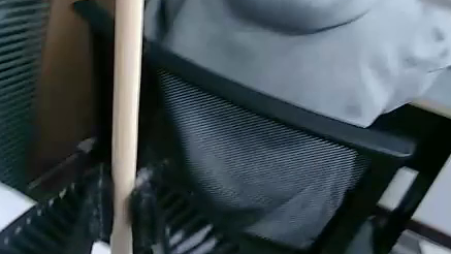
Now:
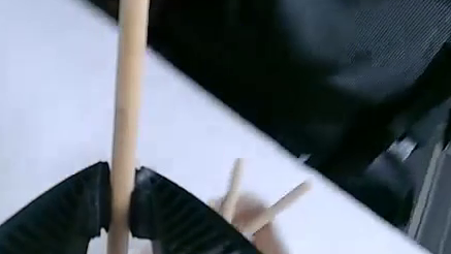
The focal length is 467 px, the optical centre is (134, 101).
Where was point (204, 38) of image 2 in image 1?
hidden
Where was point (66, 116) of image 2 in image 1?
out of view
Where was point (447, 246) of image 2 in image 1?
out of view
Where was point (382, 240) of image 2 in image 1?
out of view
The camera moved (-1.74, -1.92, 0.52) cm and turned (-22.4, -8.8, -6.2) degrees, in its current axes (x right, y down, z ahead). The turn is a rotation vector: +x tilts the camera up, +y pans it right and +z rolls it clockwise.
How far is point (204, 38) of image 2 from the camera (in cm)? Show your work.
Same point in image 1: hidden, so can't triangulate
Depth by eye ≈ 73.0 cm
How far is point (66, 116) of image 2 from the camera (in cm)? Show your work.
Same point in image 1: out of view, so can't triangulate
Depth by eye ≈ 45.4 cm
